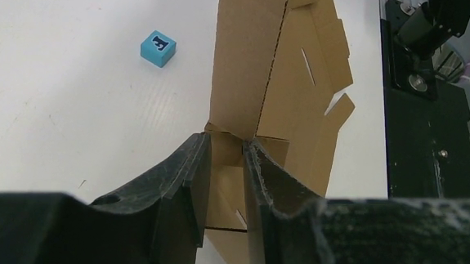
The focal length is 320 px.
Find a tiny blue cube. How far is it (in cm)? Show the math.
Position in the image: (158, 47)
Edges: (145, 41), (171, 57)
Apparent size = sqrt((171 - 145)^2 + (57 - 41)^2) = 31 px
True size ≈ 3.3 cm
Depth = focal length * true size / apparent size = 320 * 3.3 / 31 = 34.1 cm
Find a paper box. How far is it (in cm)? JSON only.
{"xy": [282, 67], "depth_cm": 28.6}
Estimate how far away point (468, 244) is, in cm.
3.2
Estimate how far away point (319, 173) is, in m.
0.337
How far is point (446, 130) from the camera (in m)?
0.424
